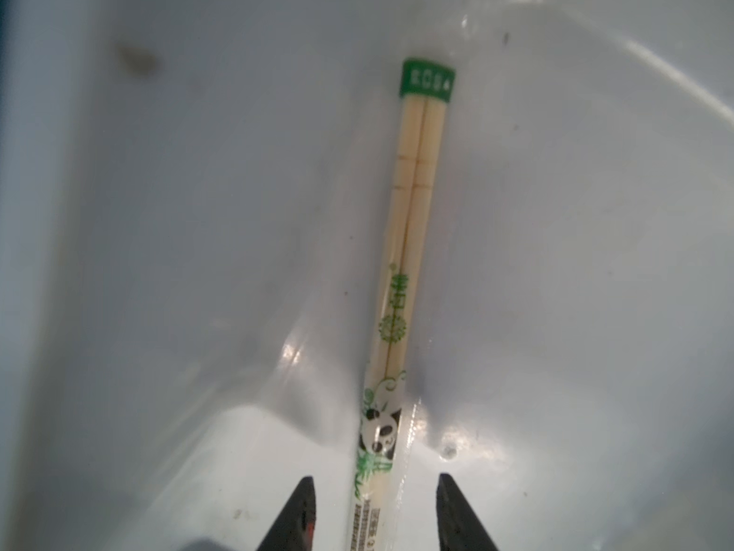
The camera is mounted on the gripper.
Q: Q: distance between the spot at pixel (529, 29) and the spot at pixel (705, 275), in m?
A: 0.072
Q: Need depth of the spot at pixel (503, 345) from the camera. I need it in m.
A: 0.091
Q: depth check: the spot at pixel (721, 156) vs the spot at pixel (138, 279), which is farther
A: spot at pixel (138, 279)
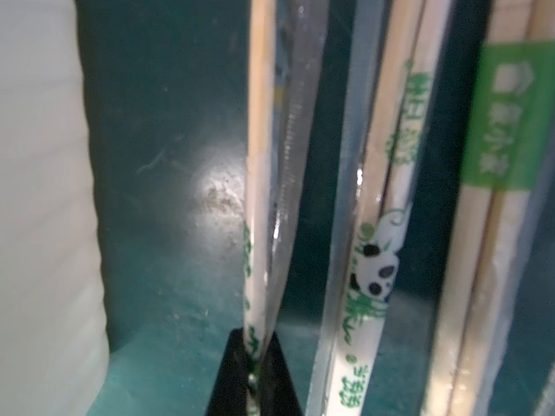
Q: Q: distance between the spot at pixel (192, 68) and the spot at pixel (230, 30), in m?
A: 0.013
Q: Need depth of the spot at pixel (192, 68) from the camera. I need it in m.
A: 0.074
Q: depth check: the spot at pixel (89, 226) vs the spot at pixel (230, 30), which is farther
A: spot at pixel (89, 226)
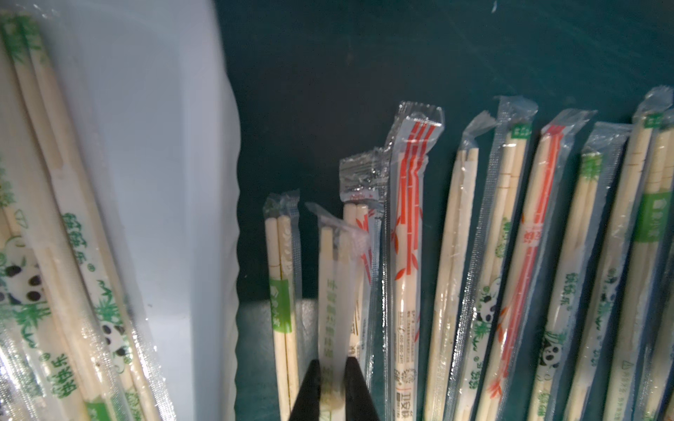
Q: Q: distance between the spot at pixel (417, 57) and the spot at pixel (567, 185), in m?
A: 0.100
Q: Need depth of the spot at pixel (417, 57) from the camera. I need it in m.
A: 0.098
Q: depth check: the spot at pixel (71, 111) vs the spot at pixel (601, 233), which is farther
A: spot at pixel (601, 233)
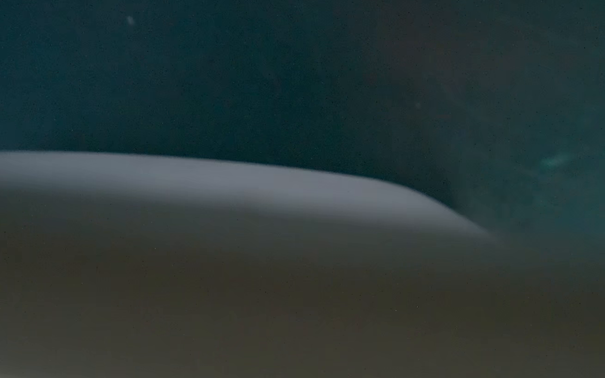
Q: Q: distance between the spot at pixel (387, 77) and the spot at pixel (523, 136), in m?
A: 0.031
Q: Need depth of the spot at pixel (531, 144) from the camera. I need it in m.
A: 0.067
